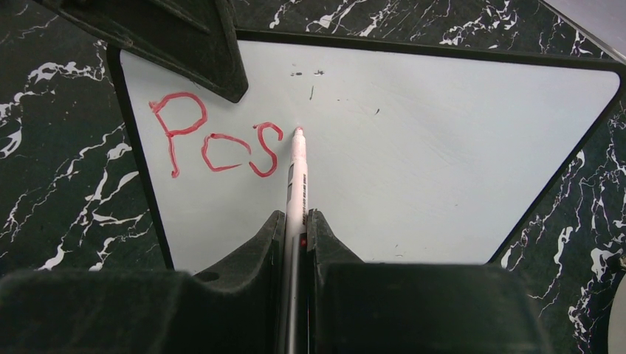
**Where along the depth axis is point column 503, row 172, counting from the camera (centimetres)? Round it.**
approx. 24 centimetres

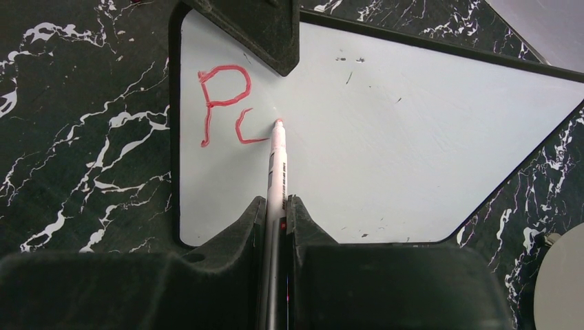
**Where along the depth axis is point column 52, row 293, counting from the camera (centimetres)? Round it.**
approx. 3 centimetres

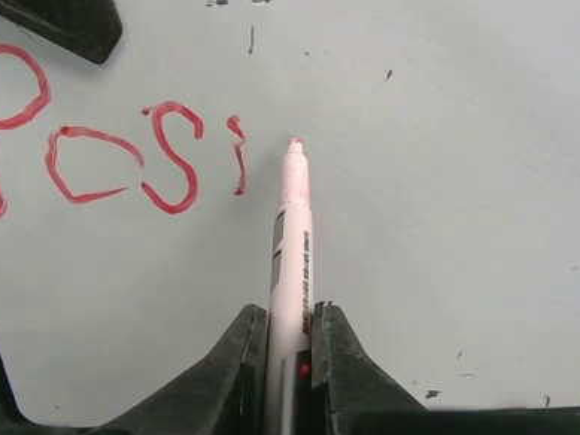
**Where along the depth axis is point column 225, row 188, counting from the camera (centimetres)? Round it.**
approx. 21 centimetres

